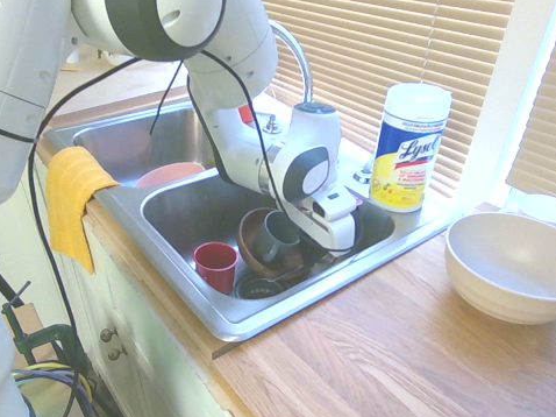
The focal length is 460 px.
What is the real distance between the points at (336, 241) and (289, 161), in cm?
18.9
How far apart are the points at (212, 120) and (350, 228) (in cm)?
30.9
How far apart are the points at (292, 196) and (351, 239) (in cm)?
17.1
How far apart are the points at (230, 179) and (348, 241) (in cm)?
23.4
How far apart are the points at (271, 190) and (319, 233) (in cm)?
17.4
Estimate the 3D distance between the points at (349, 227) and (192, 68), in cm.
40.6
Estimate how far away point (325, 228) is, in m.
0.819
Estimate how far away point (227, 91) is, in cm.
52.4
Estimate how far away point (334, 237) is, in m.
0.787
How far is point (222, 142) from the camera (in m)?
0.708
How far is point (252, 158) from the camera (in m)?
0.711
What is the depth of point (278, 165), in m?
0.685
